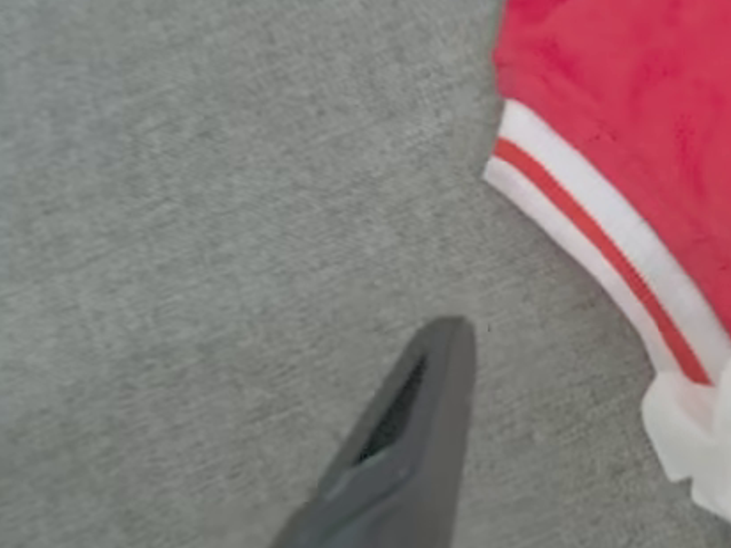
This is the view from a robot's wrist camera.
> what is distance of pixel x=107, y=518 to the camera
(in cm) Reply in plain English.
Roughly 19.3 centimetres.
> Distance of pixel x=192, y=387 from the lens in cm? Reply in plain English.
19.2 centimetres.
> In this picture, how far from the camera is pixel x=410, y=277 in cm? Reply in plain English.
It's 17.9 centimetres away.
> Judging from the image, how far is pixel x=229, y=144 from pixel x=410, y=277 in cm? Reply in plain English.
Around 4.8 centimetres.
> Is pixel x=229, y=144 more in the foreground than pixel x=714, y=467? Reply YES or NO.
NO
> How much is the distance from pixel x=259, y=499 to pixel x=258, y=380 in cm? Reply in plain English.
That's roughly 2.2 centimetres.
